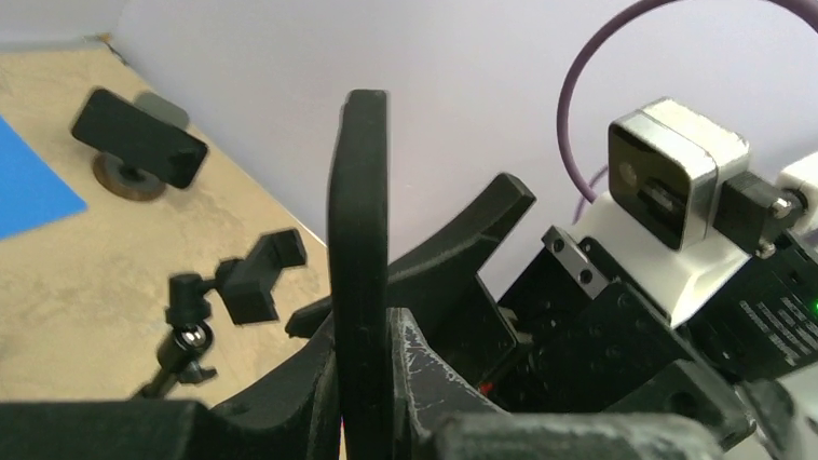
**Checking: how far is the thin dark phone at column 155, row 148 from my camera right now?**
580 mm

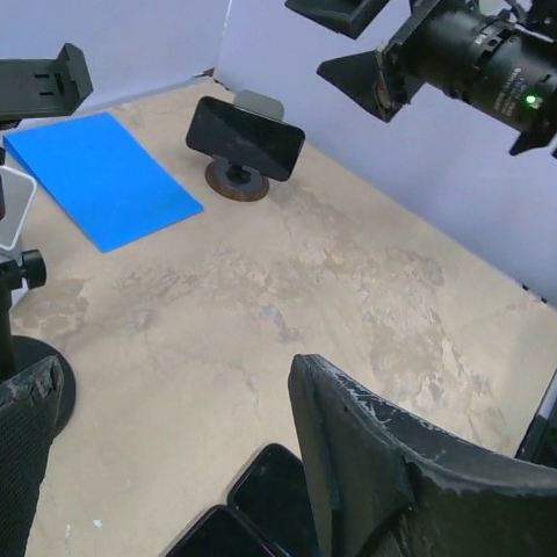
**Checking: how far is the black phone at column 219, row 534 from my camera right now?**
379 mm

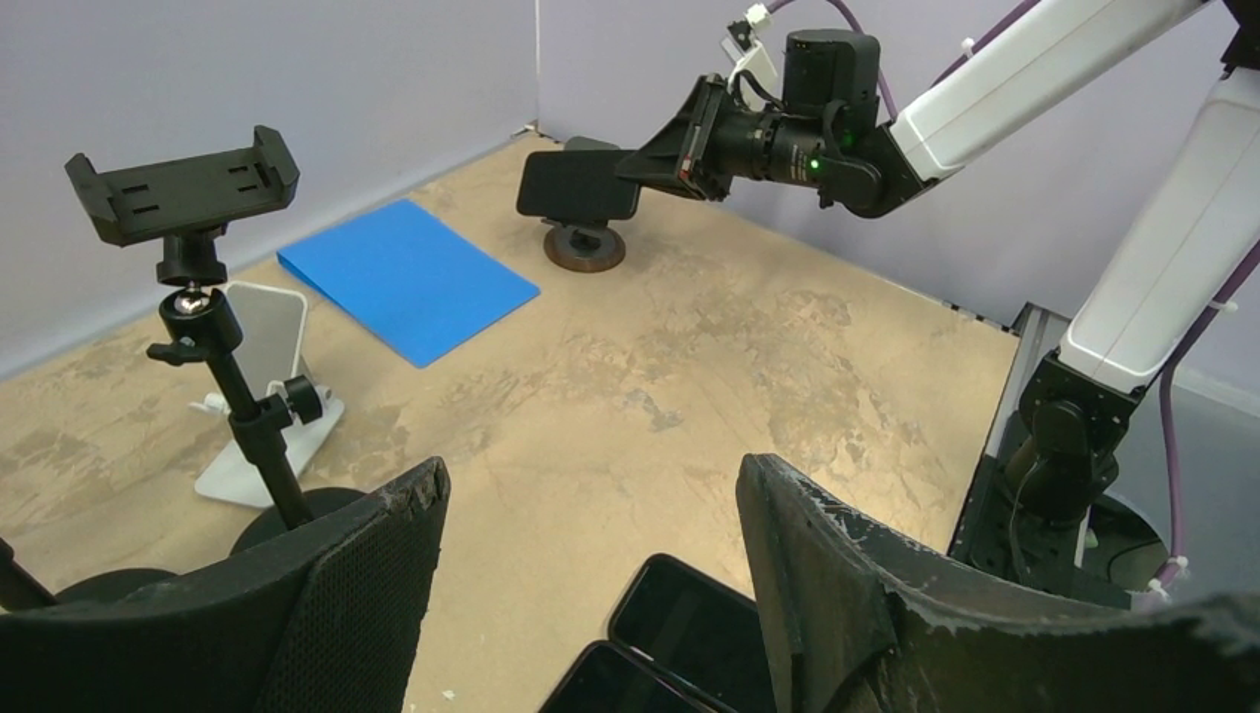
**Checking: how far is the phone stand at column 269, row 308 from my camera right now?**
452 mm

